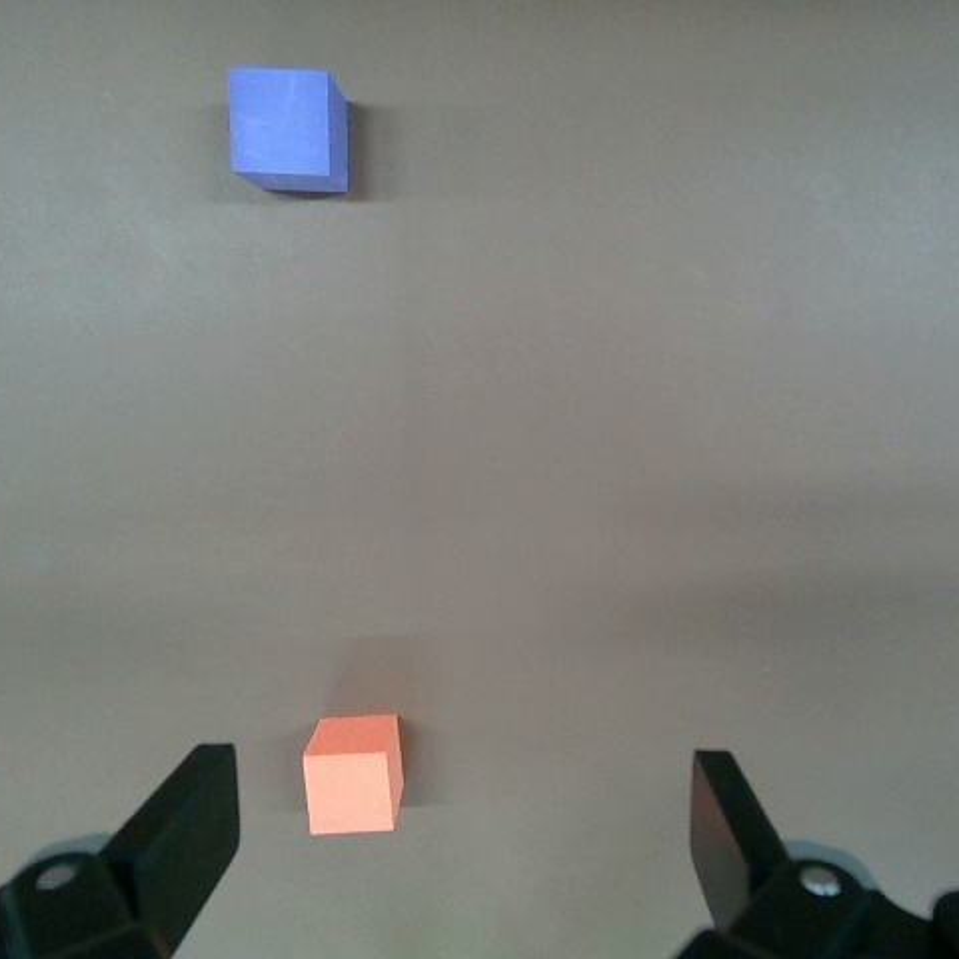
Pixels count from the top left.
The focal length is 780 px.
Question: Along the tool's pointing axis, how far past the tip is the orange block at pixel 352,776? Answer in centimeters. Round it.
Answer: 37

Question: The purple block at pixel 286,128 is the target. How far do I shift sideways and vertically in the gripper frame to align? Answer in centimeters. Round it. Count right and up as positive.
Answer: (-13, 24)

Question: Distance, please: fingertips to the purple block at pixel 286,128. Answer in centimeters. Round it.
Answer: 43

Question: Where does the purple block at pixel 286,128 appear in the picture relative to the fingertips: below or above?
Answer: above

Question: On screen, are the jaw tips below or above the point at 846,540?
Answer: below

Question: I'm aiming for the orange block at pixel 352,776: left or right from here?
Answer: left

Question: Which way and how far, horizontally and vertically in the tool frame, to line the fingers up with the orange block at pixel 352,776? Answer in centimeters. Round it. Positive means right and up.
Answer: (-11, -19)

